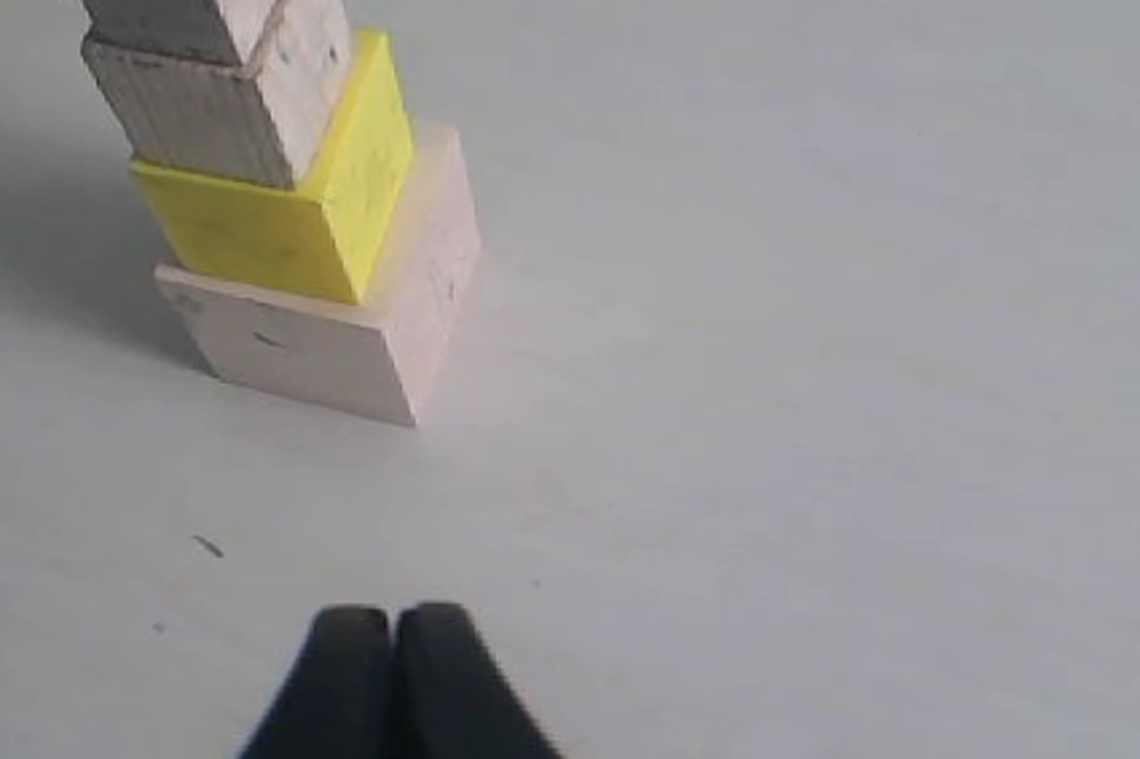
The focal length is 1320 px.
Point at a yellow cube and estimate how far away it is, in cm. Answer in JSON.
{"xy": [307, 240], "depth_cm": 37.9}
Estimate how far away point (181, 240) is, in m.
0.406
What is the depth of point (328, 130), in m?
0.365
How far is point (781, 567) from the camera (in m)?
0.427
